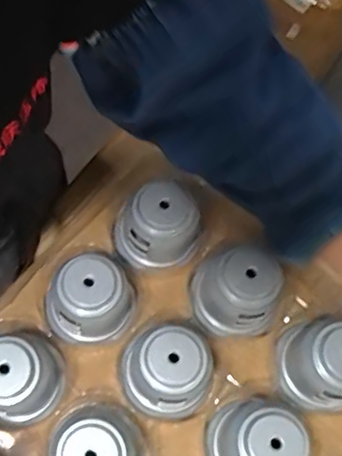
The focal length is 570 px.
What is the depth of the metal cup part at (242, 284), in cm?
56.3
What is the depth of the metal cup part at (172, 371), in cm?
53.6
